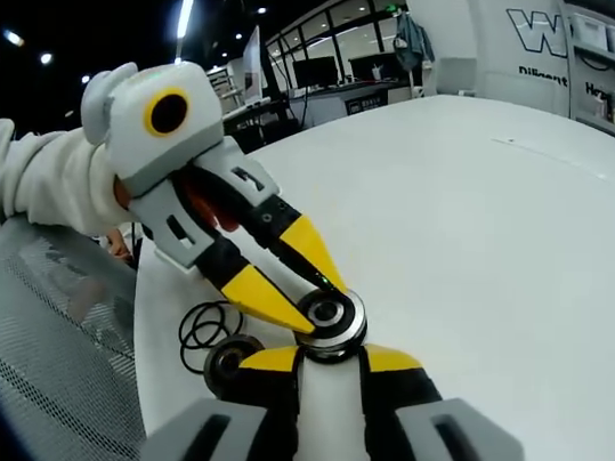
The distance between the lens and the surface at x=390, y=100 is 2.0 m.
The segment joining the surface at x=372, y=49 and the surface at x=363, y=154 has a length of 3.7 m.
The surface at x=369, y=77 and the surface at x=438, y=46 are 0.9 m apart.
